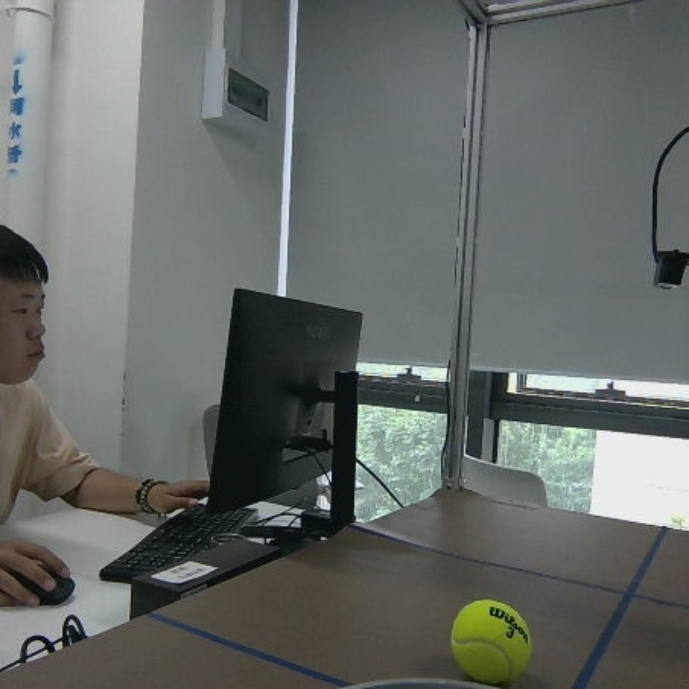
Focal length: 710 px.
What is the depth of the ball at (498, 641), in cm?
59.6
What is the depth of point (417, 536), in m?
1.045
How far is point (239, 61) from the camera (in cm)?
252.8
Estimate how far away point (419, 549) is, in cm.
97.4
